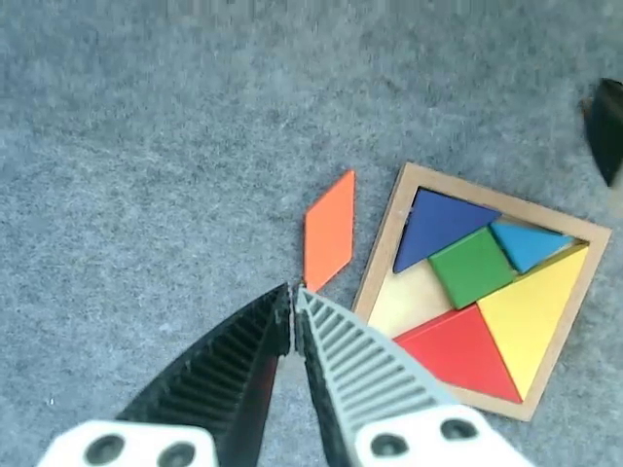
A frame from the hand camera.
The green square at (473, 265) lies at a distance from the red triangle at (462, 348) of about 4.8 centimeters.
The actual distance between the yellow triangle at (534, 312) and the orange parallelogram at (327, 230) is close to 12.5 centimeters.
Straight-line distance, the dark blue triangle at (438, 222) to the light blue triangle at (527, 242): 5.0 centimeters.
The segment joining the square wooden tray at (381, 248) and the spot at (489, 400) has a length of 11.0 centimeters.
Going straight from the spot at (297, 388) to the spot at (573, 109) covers 21.8 centimeters.
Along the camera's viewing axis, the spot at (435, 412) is 7.9 centimeters out.
